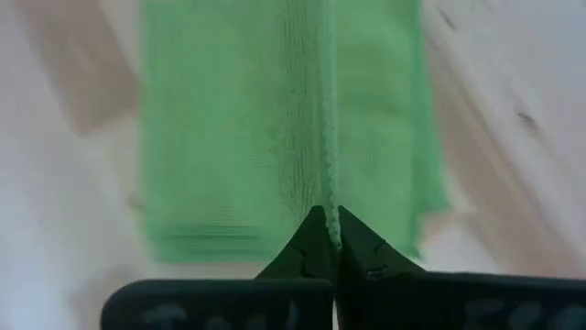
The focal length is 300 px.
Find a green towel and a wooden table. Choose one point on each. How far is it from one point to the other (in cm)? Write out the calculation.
Green towel: pixel (248, 129), depth: about 17.2 cm
Wooden table: pixel (513, 120), depth: about 17.5 cm
Difference in the image plane: about 15.7 cm
Depth difference = 17.5 - 17.2 = 0.3 cm
Straight-line distance = sqrt(difference in the image plane^2 + depth difference^2) = sqrt(15.7^2 + 0.3^2) = 15.7 cm
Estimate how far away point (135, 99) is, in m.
0.176
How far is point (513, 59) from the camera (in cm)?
17.9
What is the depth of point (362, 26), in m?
0.178
